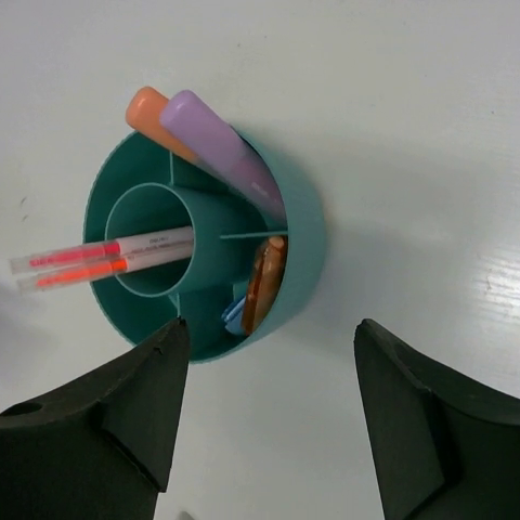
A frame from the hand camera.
Question: If the gripper were to line up with the purple-ended pen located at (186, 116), would it shift left or right? Answer in a sentence.
Answer: Compared with the jaws, the purple-ended pen is off to the left.

Question: Looking down the gripper's axis, how far ahead of the tips is the purple-ended pen? Round it. Answer in a sentence.
Answer: The gripper's remaining advance to be level with the purple-ended pen is 4 in.

